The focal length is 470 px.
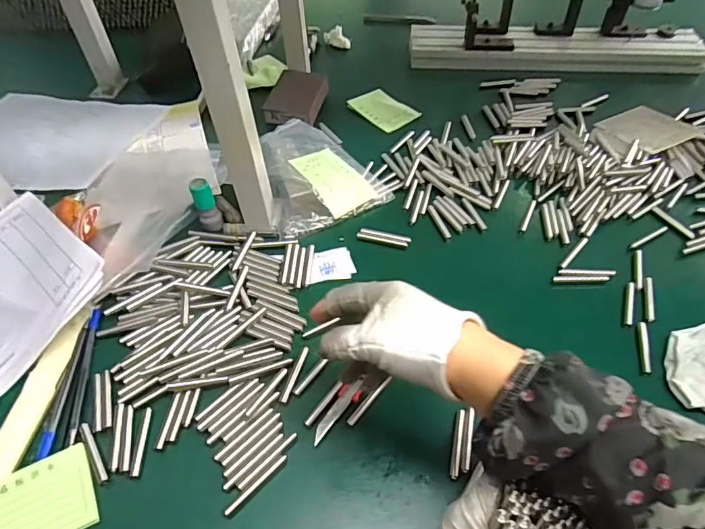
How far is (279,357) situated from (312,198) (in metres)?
0.21

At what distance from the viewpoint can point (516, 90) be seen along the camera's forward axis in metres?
0.75

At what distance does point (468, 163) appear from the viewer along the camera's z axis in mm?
620

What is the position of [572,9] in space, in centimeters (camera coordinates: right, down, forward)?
(37.8, -42.9, 81.3)

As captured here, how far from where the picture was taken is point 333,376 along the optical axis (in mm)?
405

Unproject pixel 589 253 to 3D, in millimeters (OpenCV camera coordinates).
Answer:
(264, -11, 504)

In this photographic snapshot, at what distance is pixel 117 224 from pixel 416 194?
35.9cm

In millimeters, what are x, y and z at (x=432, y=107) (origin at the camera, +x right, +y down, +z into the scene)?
(124, -235, 724)

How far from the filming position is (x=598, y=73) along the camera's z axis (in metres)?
0.77

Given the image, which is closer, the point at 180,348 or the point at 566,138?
the point at 180,348

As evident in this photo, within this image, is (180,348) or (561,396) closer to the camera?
(561,396)

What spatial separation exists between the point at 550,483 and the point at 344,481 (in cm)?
16.0

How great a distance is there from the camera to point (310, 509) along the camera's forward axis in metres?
0.34

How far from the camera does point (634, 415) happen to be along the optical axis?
21.7cm

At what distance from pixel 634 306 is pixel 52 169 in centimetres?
74.0

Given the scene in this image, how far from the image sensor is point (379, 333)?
0.28 meters

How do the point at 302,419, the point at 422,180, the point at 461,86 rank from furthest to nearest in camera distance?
1. the point at 461,86
2. the point at 422,180
3. the point at 302,419

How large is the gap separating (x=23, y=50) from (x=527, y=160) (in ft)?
3.60

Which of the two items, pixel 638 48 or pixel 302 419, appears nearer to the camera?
pixel 302 419

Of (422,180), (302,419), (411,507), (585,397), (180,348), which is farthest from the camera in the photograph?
(422,180)

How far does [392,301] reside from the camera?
0.939 ft

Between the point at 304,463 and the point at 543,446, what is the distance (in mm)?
203

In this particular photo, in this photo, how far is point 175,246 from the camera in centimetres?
52.3
